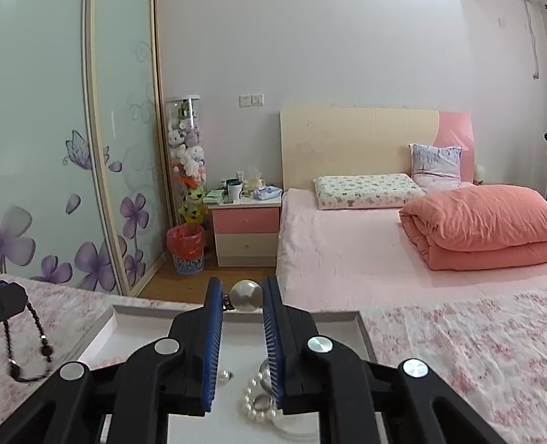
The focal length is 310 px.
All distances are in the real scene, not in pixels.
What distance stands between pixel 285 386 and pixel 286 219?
5.349 ft

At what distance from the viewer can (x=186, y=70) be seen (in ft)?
6.72

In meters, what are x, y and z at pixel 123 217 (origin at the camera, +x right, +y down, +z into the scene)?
(-0.867, -0.021, 1.668)

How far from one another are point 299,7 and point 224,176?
4.582ft

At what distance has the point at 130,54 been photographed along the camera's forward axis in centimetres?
163.5

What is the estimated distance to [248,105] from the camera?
2.12 m

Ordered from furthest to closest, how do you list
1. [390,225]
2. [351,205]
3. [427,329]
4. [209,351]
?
[351,205]
[390,225]
[427,329]
[209,351]

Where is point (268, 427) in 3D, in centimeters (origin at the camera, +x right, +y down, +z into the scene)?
(0.0, 18.9, 24.4)

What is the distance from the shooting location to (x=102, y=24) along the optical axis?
1284 millimetres

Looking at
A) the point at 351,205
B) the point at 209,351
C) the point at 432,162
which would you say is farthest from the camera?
the point at 432,162

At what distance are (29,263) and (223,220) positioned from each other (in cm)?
126.0

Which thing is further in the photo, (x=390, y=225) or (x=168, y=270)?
(x=168, y=270)

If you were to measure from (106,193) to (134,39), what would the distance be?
1.07 metres

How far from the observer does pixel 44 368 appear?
0.917 ft

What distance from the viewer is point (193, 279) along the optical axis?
198.5cm

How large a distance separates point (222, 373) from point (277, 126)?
6.662ft

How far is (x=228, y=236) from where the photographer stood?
6.743 feet

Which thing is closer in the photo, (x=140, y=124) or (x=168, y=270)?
(x=140, y=124)

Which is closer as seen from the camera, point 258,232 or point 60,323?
point 60,323

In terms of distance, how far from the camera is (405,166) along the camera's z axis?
208.8 centimetres

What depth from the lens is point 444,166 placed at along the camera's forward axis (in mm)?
1935

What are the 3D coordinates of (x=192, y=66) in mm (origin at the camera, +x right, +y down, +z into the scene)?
(-574, -1143, 2035)

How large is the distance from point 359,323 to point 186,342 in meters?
0.31
